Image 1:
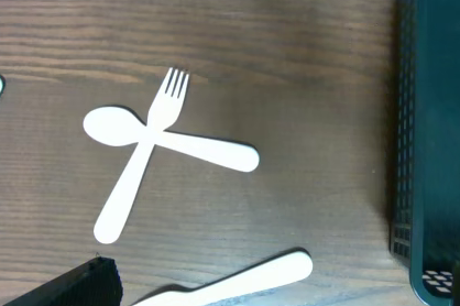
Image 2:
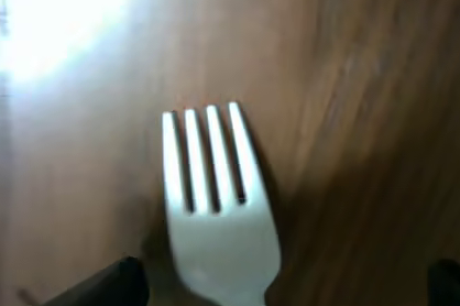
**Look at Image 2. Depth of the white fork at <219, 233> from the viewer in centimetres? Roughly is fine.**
Maybe 9 centimetres.

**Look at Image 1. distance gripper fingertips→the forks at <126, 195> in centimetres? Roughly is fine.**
approx 25 centimetres

